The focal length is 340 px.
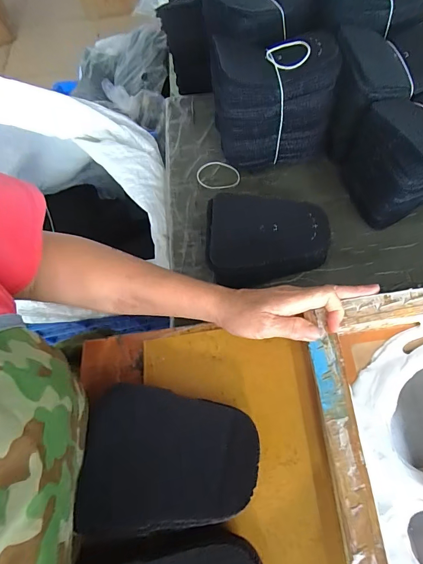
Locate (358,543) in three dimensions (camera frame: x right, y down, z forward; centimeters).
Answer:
(11.9, 20.4, 26.6)

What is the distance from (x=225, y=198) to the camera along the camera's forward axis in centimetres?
44.5

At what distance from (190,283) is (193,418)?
0.13 metres

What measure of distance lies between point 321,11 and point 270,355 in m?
0.42

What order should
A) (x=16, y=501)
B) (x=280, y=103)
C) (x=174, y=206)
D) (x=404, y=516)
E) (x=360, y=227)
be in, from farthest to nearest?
(x=174, y=206)
(x=360, y=227)
(x=280, y=103)
(x=404, y=516)
(x=16, y=501)

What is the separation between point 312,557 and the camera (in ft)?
0.96

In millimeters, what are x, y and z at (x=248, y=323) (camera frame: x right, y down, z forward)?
(40, 38, 329)

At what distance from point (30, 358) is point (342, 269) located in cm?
35.0

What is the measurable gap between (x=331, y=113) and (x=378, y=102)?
0.209ft

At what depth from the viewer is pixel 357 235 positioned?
44.6 centimetres

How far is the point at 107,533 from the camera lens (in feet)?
0.95

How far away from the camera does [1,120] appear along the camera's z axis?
1.883ft

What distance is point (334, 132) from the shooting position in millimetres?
431

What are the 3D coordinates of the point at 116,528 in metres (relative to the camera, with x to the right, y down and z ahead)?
(-0.068, 0.187, 0.289)

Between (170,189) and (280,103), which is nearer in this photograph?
(280,103)

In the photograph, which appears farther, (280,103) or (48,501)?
(280,103)

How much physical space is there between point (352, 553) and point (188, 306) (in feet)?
0.81

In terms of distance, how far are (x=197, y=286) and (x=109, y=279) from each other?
0.287 ft

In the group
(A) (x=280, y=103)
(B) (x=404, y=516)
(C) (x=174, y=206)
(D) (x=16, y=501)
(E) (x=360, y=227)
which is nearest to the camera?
(D) (x=16, y=501)

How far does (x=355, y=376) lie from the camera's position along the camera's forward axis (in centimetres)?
33.4

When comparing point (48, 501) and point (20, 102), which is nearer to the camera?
point (48, 501)

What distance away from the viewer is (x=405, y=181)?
1.106ft

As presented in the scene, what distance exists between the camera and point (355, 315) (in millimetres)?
330
